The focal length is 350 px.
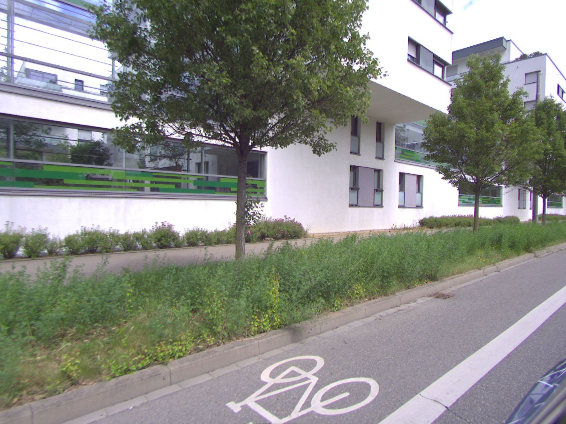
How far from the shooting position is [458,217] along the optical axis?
27.2 meters

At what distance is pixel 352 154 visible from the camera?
1974cm

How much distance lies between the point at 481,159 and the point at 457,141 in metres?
1.07

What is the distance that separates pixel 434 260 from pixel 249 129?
434 cm

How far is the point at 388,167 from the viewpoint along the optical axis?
22.4 metres

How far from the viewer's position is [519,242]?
1133cm

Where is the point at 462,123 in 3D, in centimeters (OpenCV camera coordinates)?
(636, -302, 1273)

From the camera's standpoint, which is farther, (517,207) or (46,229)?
(517,207)

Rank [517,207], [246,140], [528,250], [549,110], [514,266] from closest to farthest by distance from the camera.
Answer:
[246,140] < [514,266] < [528,250] < [549,110] < [517,207]

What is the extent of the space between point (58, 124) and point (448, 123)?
43.6 ft

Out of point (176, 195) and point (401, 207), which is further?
point (401, 207)

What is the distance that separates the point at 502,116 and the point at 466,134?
203 centimetres

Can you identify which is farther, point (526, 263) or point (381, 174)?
point (381, 174)

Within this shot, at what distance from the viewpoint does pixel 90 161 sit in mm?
13038

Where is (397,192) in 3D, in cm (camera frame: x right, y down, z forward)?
(743, -122, 2325)

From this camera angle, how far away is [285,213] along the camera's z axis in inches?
643

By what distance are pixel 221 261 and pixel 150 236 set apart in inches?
150

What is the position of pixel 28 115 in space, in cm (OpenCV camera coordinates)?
(-706, -257, 942)

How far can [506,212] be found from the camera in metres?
39.3

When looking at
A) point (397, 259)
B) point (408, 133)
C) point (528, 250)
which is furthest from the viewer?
point (408, 133)

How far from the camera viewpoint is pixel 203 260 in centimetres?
810

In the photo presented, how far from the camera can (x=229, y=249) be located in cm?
1138

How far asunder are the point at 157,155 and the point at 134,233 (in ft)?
15.4
